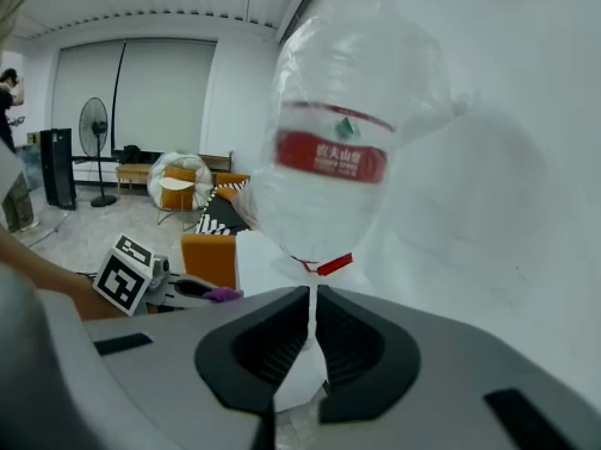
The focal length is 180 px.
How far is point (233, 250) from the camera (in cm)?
94.5
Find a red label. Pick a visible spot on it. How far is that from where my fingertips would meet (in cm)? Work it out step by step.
Where the fingertips would meet: pixel (307, 284), depth: about 10.7 cm
Red label: pixel (308, 152), depth: about 26.1 cm
Ahead = object depth - fingertip depth = 26.1 - 10.7 = 15.4 cm
Right of the fingertips: about -0.8 cm
Down from the fingertips: about -12.2 cm
Straight-line distance = sqrt(ahead^2 + right^2 + down^2) = sqrt(15.4^2 + (-0.8)^2 + (-12.2)^2) = 19.7 cm
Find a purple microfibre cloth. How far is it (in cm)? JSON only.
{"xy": [220, 294], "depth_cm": 22.9}
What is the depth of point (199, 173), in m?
2.195
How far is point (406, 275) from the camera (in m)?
0.398
